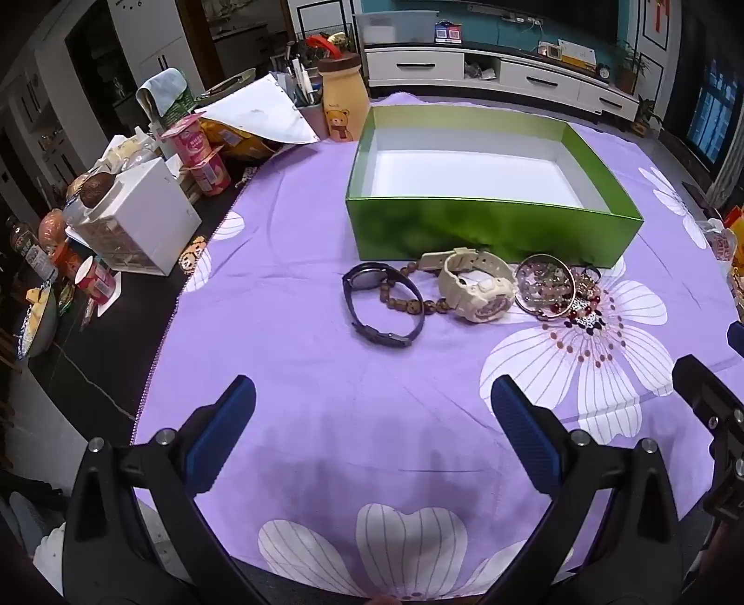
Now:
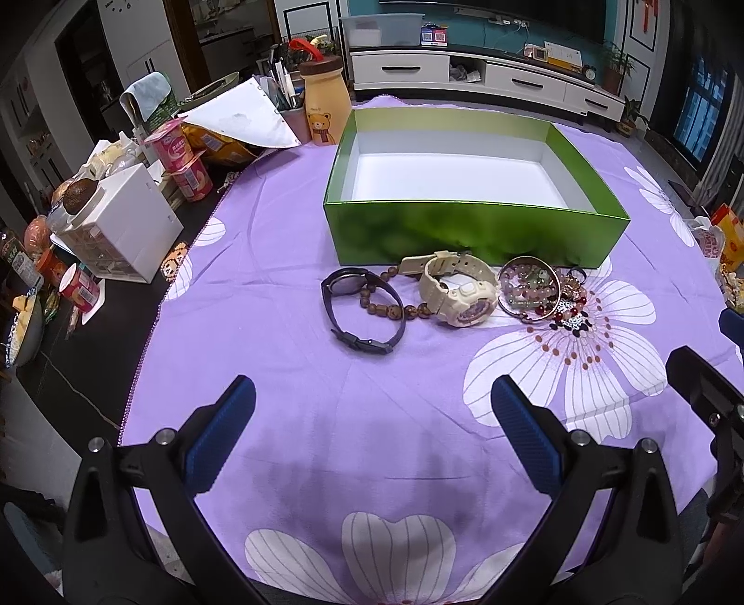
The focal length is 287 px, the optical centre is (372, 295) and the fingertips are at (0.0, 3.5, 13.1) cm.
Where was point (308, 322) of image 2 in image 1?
[329, 316]
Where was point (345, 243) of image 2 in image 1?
[365, 238]
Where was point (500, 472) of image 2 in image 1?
[513, 466]
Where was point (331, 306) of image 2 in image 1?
[352, 300]
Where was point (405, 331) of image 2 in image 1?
[424, 325]
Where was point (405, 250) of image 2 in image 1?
[424, 246]
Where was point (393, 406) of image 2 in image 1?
[411, 400]
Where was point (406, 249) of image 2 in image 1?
[425, 245]
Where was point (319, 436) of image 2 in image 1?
[336, 429]
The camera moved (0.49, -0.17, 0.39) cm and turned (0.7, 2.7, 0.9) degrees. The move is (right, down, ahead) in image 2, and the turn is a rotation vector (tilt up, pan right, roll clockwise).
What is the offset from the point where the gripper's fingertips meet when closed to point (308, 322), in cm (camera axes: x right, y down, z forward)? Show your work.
Same point in image 1: (329, 316)
Lens distortion: small
With the camera's turn undone = (329, 316) rotated by (-0.7, -2.7, -0.9) degrees = (315, 321)
Shift in x = 315 - 308 = 7 px, too small to triangulate
Estimated depth ~ 23.1 cm
Right of the camera = (x - centre x) * depth / focal length = (308 - 372) * 23.1 / 287 = -5.2 cm
Down from the camera = (y - centre y) * depth / focal length = (322 - 295) * 23.1 / 287 = 2.2 cm
Offset = (right, down, depth) - fingertips = (-5.2, 2.2, 23.1) - (0.0, 3.5, 13.1) = (-5.2, -1.3, 10.0) cm
Between the fingers? no
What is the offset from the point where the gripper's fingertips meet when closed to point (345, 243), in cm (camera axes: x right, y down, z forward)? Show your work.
Same point in image 1: (365, 238)
Lens distortion: small
With the camera's turn undone = (365, 238) rotated by (-0.7, -2.7, -0.9) degrees = (351, 242)
Shift in x = 351 - 345 = 6 px, too small to triangulate
Estimated depth ~ 23.4 cm
Right of the camera = (x - centre x) * depth / focal length = (345 - 372) * 23.4 / 287 = -2.2 cm
Down from the camera = (y - centre y) * depth / focal length = (243 - 295) * 23.4 / 287 = -4.2 cm
Offset = (right, down, depth) - fingertips = (-2.2, -4.2, 23.4) - (0.0, 3.5, 13.1) = (-2.2, -7.7, 10.3) cm
Between the fingers? no
